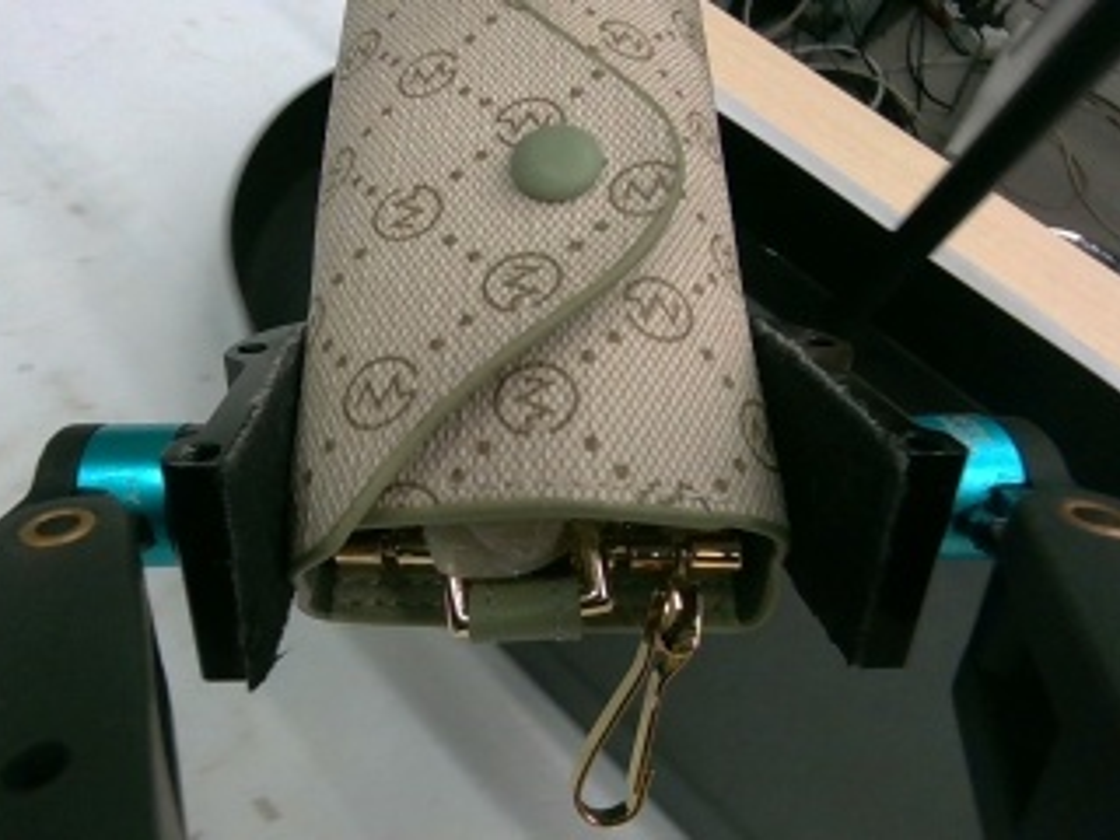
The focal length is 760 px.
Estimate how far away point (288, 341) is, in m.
0.102
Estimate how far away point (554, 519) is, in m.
0.084
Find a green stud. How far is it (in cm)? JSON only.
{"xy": [558, 159], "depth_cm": 9.4}
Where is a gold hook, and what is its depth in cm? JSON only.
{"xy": [673, 624], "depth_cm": 9.0}
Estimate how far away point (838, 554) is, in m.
0.083
